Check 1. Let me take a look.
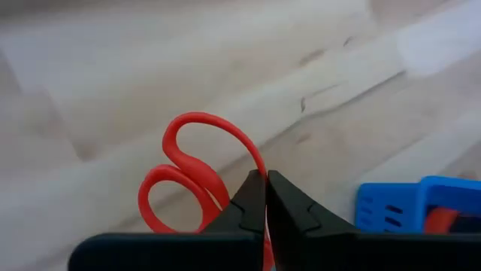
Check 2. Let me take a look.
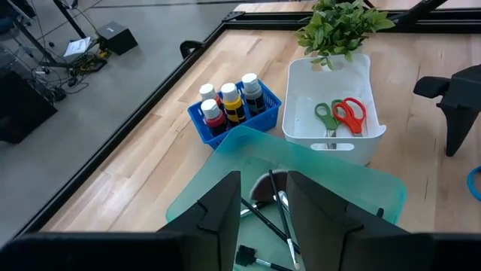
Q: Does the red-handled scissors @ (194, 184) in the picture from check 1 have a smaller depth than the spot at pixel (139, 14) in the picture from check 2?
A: Yes
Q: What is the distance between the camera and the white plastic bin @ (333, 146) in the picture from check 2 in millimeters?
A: 352
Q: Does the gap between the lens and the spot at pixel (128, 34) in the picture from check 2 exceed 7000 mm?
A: No
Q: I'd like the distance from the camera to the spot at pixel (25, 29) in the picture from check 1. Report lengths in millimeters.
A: 119
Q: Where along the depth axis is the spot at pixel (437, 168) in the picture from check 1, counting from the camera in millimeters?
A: 195
